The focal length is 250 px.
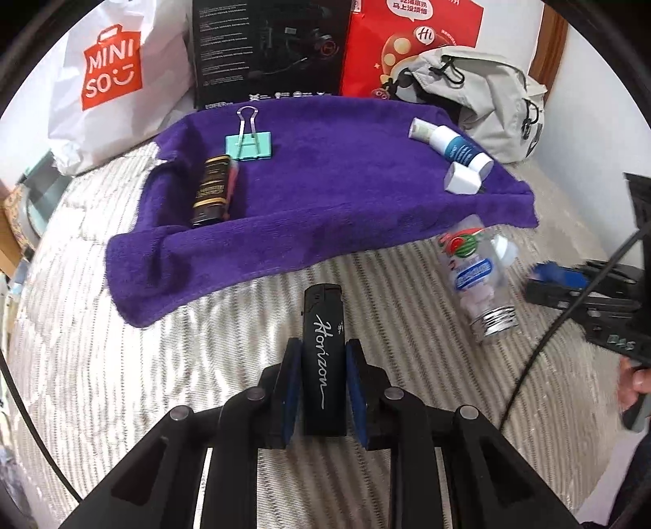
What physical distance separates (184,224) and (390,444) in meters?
0.156

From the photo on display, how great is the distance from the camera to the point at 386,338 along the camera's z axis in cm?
13.4

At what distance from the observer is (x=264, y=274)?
146mm

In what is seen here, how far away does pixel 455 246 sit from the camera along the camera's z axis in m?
0.144

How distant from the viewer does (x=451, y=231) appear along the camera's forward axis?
0.491 feet

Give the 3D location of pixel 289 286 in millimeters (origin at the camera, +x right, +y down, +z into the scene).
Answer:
(-19, 3, 146)

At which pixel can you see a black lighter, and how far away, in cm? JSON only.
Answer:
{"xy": [324, 354], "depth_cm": 11.3}

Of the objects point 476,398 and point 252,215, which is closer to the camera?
point 476,398

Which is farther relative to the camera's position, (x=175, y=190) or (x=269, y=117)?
(x=269, y=117)

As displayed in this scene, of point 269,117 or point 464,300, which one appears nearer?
point 464,300

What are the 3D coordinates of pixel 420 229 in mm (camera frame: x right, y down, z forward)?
(69, -36, 162)

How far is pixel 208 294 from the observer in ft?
0.455

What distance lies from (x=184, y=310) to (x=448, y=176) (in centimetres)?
25.1

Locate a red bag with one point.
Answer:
(407, 45)

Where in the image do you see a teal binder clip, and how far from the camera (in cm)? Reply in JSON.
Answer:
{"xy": [248, 145], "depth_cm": 19.9}

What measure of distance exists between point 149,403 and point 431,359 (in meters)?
0.161

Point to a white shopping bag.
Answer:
[110,81]

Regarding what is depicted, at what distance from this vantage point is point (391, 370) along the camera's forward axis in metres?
0.124

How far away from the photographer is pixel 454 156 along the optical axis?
224 mm

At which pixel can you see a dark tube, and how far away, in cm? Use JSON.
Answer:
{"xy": [212, 191], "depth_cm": 14.9}

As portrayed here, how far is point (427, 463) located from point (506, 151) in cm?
41.6

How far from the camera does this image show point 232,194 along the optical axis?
0.578ft

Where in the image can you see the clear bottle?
[476, 277]
